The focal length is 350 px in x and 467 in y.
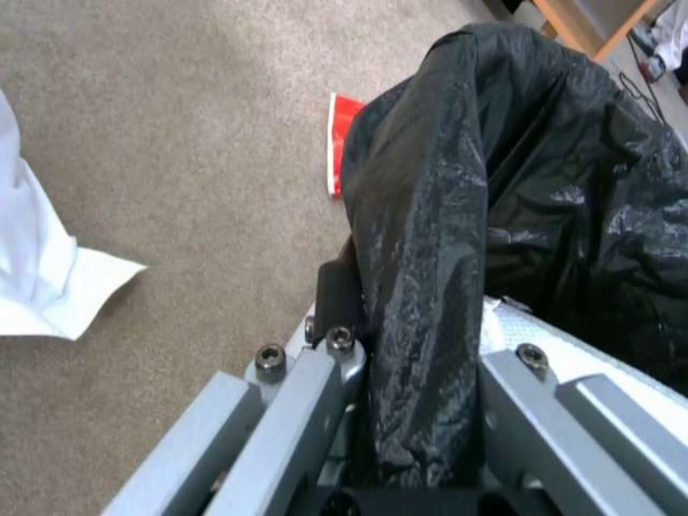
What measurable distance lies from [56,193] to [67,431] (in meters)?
0.188

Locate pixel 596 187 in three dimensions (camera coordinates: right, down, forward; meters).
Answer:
(0.136, -0.029, 0.186)

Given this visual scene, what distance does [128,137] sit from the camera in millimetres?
427

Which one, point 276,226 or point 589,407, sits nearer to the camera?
point 589,407

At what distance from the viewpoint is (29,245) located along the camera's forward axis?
29.7 centimetres

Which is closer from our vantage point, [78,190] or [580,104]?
[580,104]

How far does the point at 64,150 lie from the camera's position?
0.386 m

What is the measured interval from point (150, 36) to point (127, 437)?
40.9 cm

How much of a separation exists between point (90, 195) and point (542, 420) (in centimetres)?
45.3

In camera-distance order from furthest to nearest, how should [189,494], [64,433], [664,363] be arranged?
[64,433] > [664,363] > [189,494]

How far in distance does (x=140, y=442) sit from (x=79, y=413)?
55mm

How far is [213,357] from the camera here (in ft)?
1.250

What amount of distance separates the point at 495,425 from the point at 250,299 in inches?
14.86

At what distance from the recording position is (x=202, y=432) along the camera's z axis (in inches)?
2.64

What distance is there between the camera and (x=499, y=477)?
78 mm

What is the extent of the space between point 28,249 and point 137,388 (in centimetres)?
12.9

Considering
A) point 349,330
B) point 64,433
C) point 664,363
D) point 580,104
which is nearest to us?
point 349,330

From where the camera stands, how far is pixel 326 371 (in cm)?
7.8

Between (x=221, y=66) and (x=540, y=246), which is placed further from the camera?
(x=221, y=66)

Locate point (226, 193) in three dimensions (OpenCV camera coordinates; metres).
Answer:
(-0.154, -0.064, 0.463)

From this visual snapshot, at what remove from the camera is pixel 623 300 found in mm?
206

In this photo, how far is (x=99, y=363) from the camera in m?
0.331

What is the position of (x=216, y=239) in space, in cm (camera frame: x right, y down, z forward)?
(-15.7, -1.8, 43.3)
